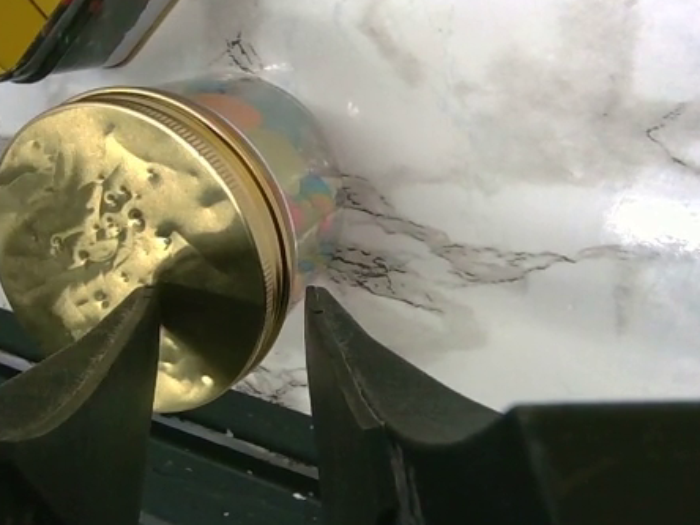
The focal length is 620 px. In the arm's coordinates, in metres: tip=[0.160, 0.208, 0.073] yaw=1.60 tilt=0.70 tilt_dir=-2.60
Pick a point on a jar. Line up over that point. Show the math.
Jar: pixel (128, 251)
Going straight down, the gripper lands at: (232, 304)
Offset right in the picture ≈ -0.024 m
Offset up in the picture ≈ 0.013 m
Picture right, in the arm's axes = (cos(yaw), sin(yaw)) = (cos(1.60), sin(1.60)) = (-0.029, 1.000)
Picture up, in the arm's axes = (-sin(yaw), cos(yaw)) = (-1.000, -0.029)
Move = offset right × picture right + offset up × picture up = -0.024 × (-0.029, 1.000) + 0.013 × (-1.000, -0.029) = (-0.012, -0.024) m
Target = tip + move = (0.160, 0.208) + (-0.012, -0.024) = (0.148, 0.184) m
Distance to move = √((-0.012)² + (-0.024)²) = 0.027 m
Lined up before the move (within 0.02 m)? 0.027 ≥ 0.02, so no
